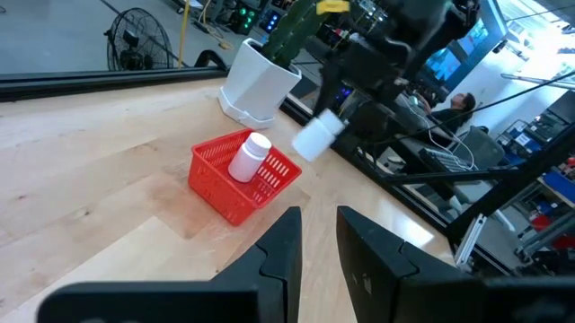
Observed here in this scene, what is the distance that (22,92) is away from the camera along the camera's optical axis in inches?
13.06

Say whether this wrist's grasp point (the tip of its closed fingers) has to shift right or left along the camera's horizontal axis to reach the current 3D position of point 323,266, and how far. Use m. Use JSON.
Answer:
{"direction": "right", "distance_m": 0.038}

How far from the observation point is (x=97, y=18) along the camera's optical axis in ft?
8.365

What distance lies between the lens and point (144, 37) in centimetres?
164.9

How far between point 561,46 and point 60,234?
20.163ft

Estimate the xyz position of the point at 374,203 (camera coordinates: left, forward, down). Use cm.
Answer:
(-19.7, 68.0, 9.1)

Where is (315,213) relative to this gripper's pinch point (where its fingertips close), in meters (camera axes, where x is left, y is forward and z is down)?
(-0.035, 0.398, 0.066)

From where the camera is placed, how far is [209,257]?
1.043 feet

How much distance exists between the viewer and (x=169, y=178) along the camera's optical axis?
37.2 centimetres

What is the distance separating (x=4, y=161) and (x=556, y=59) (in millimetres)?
6135

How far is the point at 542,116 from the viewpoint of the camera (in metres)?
4.059

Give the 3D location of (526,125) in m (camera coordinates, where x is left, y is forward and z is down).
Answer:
(-3.436, 4.186, -0.570)

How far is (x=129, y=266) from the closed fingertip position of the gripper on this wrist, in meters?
0.230

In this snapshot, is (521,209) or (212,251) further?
(521,209)

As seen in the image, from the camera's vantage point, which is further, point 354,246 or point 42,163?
point 42,163

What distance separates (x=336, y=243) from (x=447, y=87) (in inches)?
59.30

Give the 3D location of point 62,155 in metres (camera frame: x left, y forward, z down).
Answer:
(0.244, 0.308, -0.009)

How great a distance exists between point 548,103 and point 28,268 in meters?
5.450

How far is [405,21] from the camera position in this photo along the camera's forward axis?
292 mm

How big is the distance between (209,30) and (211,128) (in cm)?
411.0

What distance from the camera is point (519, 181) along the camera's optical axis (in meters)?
0.684

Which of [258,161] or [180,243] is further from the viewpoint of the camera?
[258,161]

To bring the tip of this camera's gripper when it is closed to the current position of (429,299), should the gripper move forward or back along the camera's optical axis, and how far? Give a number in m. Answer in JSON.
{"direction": "back", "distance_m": 0.062}

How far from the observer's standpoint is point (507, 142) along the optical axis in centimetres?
433.7

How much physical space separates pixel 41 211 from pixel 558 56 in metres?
6.128

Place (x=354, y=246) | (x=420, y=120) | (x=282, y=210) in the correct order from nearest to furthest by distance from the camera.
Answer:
(x=354, y=246) → (x=420, y=120) → (x=282, y=210)

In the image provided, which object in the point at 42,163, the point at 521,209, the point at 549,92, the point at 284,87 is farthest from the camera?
the point at 521,209
